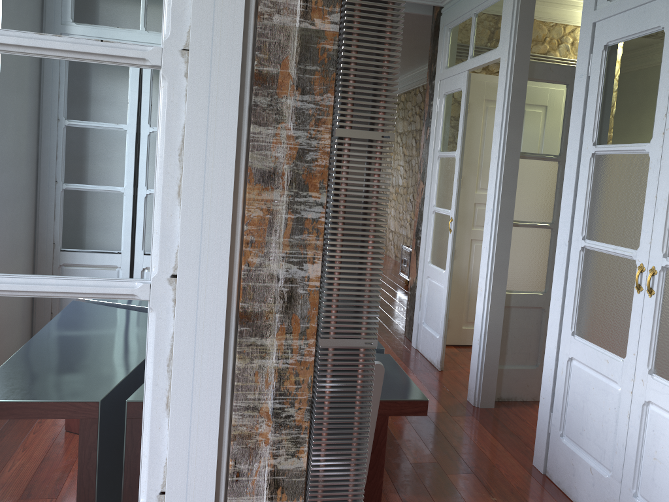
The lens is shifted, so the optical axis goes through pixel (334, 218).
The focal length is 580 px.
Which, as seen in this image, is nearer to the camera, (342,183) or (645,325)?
(342,183)

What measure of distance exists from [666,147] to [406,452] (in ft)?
6.19

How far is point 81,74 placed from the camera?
104 centimetres

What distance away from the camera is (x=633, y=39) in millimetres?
2431

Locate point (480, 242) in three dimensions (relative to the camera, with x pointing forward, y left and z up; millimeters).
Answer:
(4882, -1232, -204)

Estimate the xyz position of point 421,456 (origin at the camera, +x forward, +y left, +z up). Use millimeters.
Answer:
(2945, -441, -1211)

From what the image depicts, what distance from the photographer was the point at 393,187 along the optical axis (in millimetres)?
9980

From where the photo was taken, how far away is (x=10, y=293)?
3.43 feet

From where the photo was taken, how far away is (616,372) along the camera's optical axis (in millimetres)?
2392

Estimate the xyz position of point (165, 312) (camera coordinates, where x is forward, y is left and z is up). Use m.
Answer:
(1.09, 0.32, -0.18)

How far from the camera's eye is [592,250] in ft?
8.57

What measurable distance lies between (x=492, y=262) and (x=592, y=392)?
1.14m

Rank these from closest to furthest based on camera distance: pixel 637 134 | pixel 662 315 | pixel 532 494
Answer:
pixel 662 315 → pixel 637 134 → pixel 532 494

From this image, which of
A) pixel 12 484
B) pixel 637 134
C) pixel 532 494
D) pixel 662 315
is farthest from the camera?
pixel 532 494

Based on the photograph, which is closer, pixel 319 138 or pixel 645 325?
pixel 319 138

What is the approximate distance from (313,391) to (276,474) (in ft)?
0.58

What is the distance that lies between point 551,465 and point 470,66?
2.55m

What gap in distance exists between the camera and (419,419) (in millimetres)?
3385

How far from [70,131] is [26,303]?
0.32 m

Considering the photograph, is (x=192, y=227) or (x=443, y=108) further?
(x=443, y=108)

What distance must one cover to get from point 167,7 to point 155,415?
0.76m

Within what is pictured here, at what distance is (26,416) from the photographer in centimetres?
108

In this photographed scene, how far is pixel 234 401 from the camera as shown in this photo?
1.11 metres
